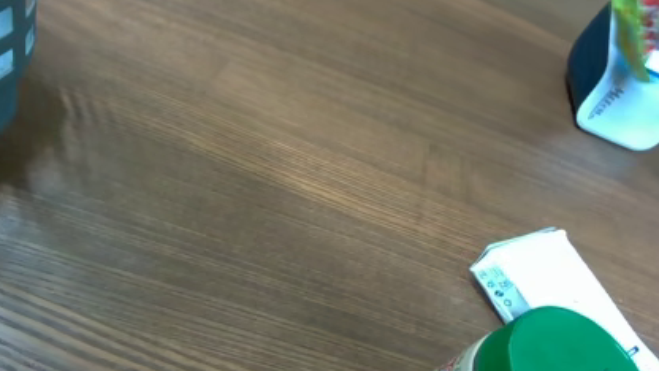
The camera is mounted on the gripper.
Depth-wise, point (419, 7) exceeds point (369, 194) by 19 cm.
The Euclidean distance from point (354, 157) to point (615, 111) measures 27 cm.
Of point (615, 111) and point (219, 330), the one farther from the camera is point (615, 111).
From the lens, point (266, 113) is about 36 cm away.
The range from the camera to point (354, 157) is 36 cm.
